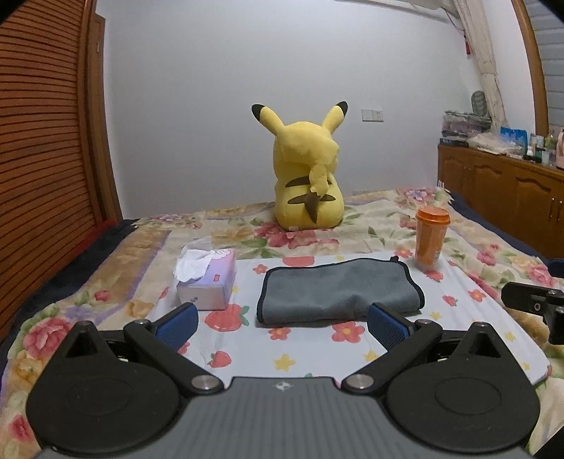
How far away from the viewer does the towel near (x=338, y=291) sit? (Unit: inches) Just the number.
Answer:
17.9
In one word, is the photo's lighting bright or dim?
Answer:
Bright
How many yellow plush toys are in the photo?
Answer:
Just one
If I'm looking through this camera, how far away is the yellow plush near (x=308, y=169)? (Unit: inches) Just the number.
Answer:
31.1
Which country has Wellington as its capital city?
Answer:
Wellington is the capital of New Zealand.
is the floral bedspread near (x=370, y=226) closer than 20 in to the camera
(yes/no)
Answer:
No
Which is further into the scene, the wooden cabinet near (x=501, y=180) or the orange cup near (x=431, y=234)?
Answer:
wooden cabinet
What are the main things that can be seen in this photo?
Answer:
A Pikachu plush, a tissue box, a folded dark grey cloth, an orange cup, floral fabric, wooden cabinets and black gripper parts are in view.
